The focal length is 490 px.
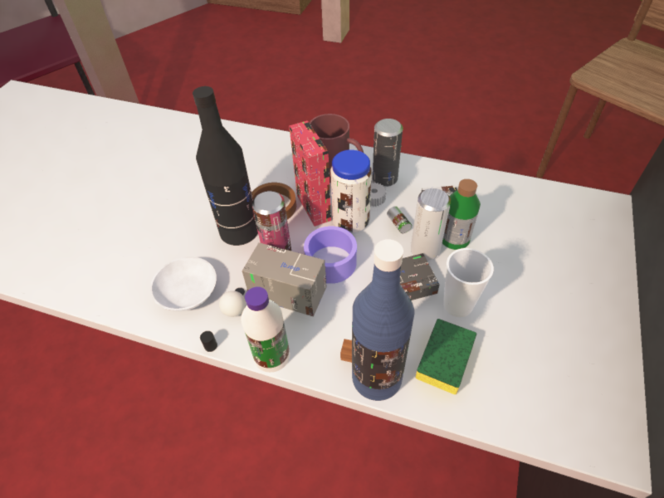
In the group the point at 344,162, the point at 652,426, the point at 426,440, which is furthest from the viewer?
the point at 426,440

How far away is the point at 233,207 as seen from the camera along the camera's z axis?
0.844 meters

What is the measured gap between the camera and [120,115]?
1.196 meters

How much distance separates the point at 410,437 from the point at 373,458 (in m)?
0.123

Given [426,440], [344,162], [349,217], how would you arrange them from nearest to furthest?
[344,162] → [349,217] → [426,440]

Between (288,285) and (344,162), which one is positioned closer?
(288,285)

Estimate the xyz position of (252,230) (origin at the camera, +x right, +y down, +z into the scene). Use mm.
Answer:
(-147, -35, 913)

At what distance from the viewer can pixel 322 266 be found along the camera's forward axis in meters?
0.791

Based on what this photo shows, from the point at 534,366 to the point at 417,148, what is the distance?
160.7 cm

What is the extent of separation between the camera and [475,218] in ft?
2.773

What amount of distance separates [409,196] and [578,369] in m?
0.437

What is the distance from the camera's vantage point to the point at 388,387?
0.689m

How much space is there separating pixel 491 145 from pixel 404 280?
160.9cm

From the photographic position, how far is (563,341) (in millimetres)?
774

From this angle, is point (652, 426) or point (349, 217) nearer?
point (652, 426)

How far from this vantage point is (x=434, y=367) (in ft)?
2.364

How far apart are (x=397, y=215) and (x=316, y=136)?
212mm

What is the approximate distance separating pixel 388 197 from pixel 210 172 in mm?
370

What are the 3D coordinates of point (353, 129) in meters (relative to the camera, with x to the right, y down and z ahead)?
(0.104, -0.563, 2.327)

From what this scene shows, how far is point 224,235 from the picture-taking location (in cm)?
90.5

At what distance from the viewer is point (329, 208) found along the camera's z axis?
92.6cm

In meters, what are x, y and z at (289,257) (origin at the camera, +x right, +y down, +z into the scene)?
(-0.069, 0.014, 0.798)

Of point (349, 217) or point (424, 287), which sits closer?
point (424, 287)
